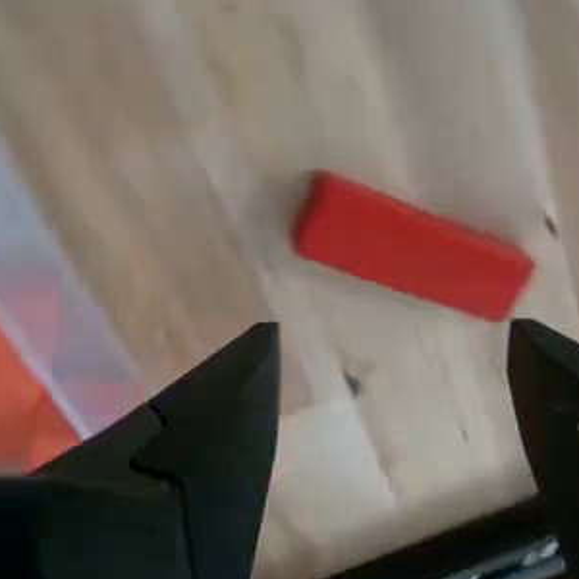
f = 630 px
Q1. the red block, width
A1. 0.03 meters

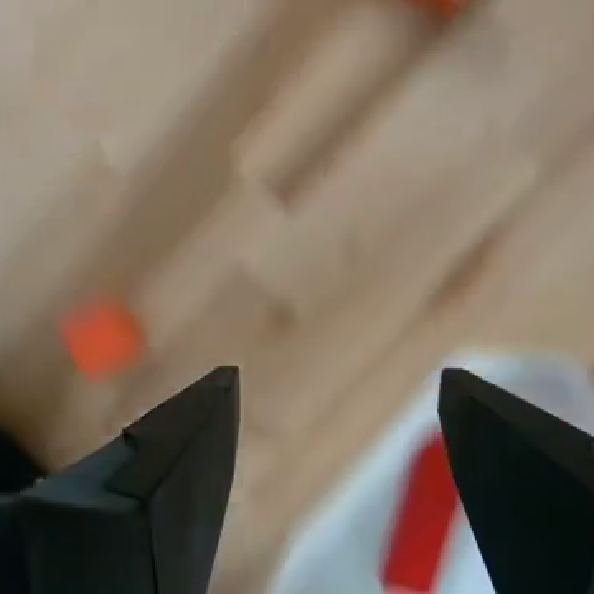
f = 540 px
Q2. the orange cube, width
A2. 0.04 meters

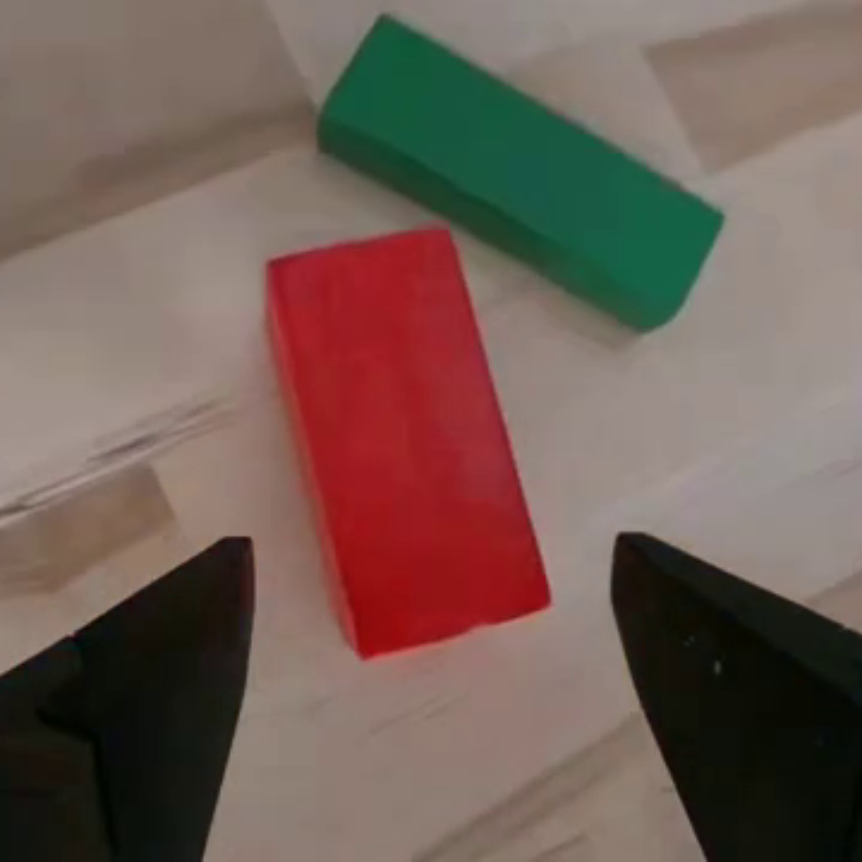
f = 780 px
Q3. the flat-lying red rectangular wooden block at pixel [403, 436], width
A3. 0.03 meters

